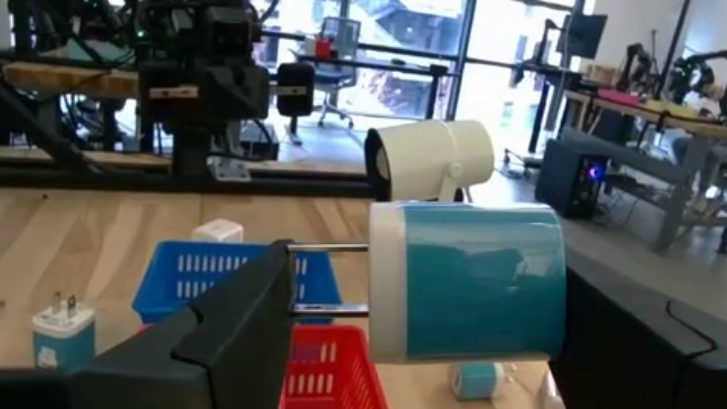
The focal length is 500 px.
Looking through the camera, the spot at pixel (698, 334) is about 6.5 cm away.
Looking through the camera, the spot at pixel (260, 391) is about 7.9 cm away.
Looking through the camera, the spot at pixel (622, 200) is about 348.2 cm away.
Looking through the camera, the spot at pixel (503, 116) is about 475.3 cm away.
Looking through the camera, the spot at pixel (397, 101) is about 443.9 cm away.
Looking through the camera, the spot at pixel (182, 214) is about 65.1 cm away.
